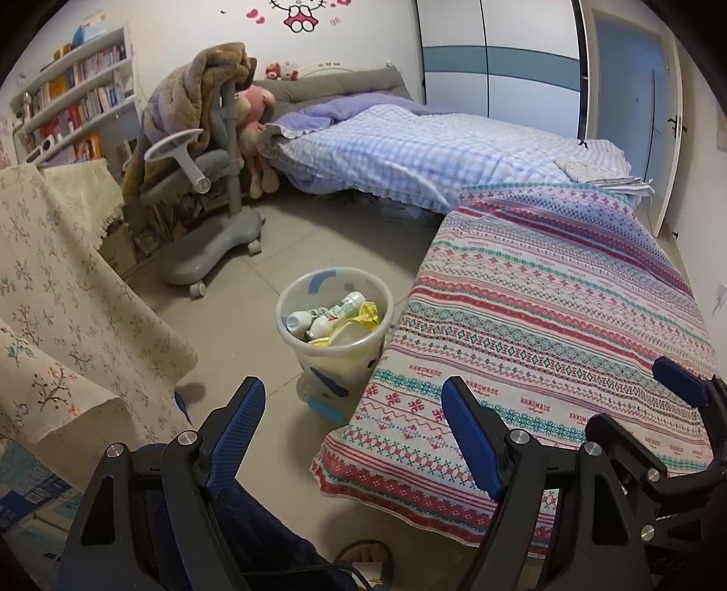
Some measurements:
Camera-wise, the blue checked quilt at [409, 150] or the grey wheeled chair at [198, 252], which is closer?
It looks like the blue checked quilt is nearer.

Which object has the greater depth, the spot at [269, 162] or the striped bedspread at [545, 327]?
the spot at [269, 162]

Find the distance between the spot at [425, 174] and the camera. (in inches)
Somewhere near 29.4 in.

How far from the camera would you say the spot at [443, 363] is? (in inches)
About 12.5 in.

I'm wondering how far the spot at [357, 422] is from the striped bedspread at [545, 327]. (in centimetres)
The distance is about 28.8 cm.

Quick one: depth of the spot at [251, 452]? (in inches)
Close to 21.8 in.

